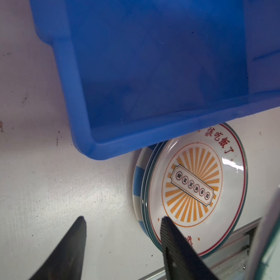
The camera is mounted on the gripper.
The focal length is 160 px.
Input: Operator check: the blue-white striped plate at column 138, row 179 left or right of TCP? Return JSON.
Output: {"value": "right"}
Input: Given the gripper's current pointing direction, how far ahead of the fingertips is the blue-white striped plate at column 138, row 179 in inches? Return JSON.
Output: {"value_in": 3.8}
